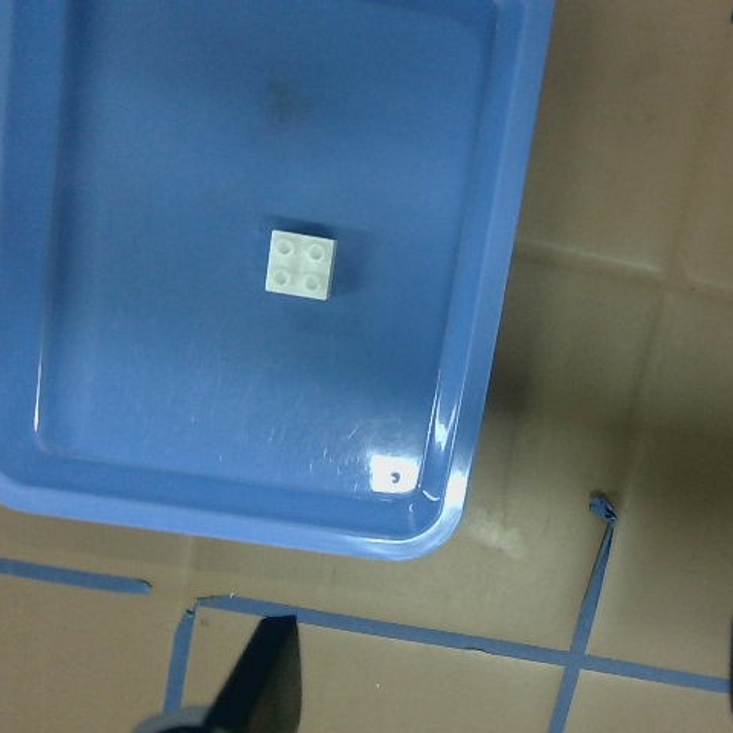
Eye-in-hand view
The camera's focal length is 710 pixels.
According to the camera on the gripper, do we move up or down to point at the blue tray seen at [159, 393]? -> up
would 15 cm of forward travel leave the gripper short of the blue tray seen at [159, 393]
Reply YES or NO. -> YES
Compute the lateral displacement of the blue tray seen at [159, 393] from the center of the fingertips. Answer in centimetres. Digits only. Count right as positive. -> -18.4
